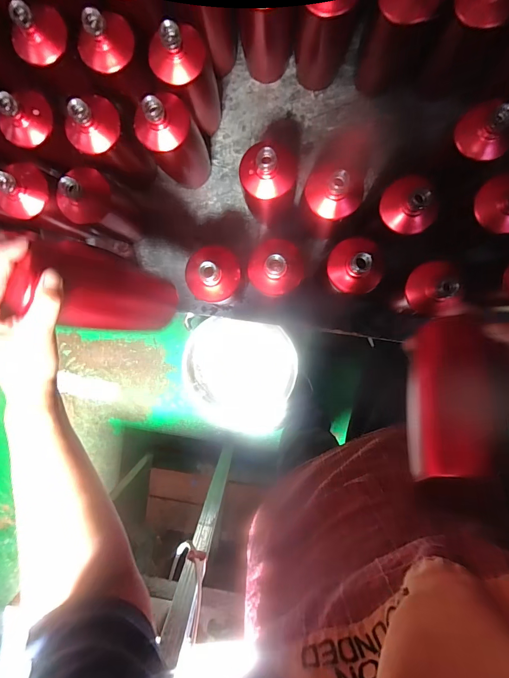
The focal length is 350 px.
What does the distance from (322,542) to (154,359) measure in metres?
0.957

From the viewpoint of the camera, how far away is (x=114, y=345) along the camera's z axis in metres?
1.237

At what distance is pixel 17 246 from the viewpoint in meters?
0.300

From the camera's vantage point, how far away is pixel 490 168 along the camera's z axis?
1.924 ft

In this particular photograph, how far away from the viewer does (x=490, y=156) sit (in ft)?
1.564

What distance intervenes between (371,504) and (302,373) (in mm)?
584

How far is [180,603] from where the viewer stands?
558 mm

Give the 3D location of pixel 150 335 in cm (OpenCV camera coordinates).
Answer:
(-35.8, -1.0, 121.1)

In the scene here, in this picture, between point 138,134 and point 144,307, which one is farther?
point 138,134

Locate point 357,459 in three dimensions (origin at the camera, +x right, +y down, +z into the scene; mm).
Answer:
(158, 186, 541)

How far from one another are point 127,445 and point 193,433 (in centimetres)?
24.6

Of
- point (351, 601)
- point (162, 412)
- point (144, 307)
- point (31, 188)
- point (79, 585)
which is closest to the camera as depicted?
point (351, 601)

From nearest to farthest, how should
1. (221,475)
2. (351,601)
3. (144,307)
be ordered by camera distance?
(351,601), (144,307), (221,475)

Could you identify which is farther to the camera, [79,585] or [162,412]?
[162,412]

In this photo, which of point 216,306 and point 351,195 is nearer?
point 351,195

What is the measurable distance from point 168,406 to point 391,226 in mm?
985

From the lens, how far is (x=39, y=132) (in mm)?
500

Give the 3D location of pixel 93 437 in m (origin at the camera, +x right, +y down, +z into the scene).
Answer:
(-0.582, 0.357, 1.270)

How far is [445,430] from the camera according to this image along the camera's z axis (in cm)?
29.7

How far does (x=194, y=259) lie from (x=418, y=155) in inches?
17.96

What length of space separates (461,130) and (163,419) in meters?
1.145

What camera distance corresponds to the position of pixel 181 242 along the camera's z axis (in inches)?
26.22

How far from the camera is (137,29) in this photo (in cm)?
51.2
